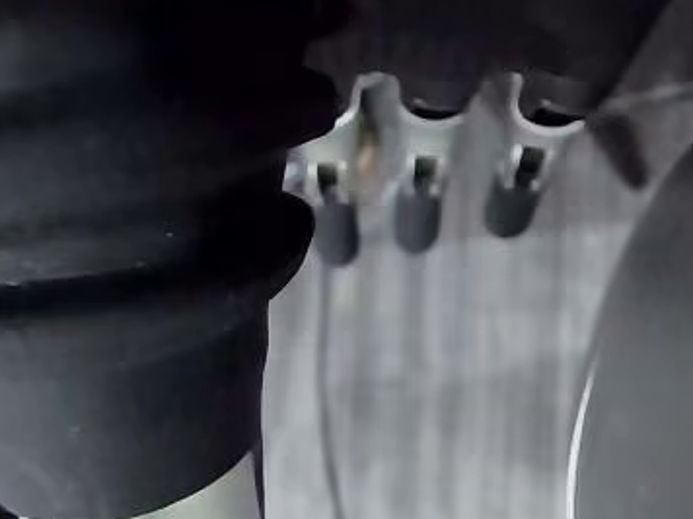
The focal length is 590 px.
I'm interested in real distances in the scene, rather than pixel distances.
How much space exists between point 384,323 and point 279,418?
0.219m

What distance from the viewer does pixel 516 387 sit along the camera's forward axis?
24.41 inches

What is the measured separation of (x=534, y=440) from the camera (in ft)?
1.959

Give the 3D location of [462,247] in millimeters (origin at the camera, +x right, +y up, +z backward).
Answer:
(138, 14, -691)

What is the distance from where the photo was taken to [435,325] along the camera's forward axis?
0.697 meters

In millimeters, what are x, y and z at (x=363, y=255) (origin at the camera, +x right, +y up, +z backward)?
(23, 4, -783)

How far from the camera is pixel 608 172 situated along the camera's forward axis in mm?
598

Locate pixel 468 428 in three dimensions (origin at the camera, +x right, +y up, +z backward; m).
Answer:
(0.139, -0.194, -0.648)

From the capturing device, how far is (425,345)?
2.299 feet

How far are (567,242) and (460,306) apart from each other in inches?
5.67

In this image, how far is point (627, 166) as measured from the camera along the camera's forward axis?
58.6cm

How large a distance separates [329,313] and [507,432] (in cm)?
29.5

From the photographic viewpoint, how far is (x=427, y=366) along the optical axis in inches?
27.37

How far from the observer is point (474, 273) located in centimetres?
67.6

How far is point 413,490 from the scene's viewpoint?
2.218ft
